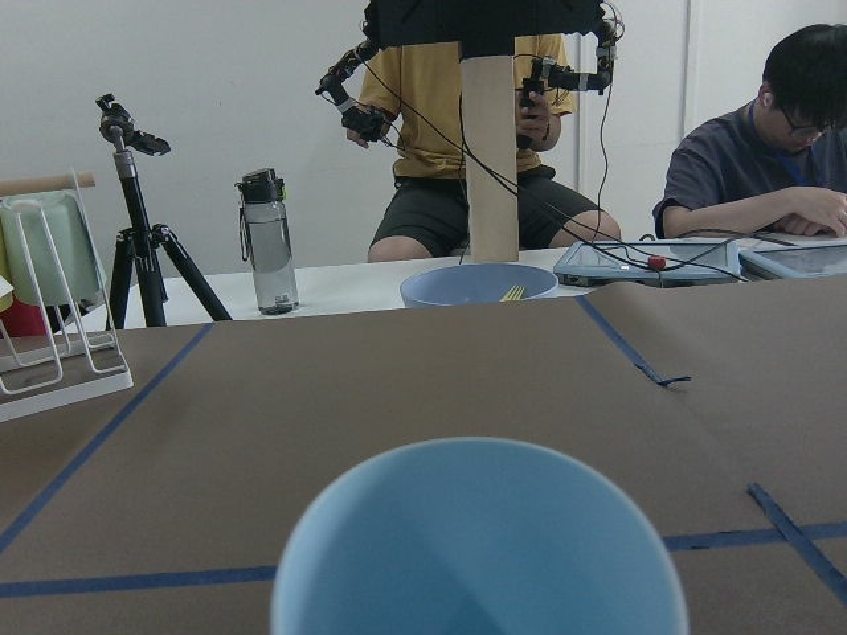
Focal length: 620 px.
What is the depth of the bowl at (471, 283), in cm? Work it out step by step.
Actual size ≈ 19.6 cm
Edge pixels: (400, 289), (554, 276)
Size in pixels = sqrt((554 - 400)^2 + (289 - 276)^2) = 155 px
Distance = focal length * actual size / size in pixels = 620 * 19.6 / 155 = 78.4 cm
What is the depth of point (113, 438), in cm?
43.5
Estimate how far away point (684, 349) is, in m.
0.507
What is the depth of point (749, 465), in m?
0.348
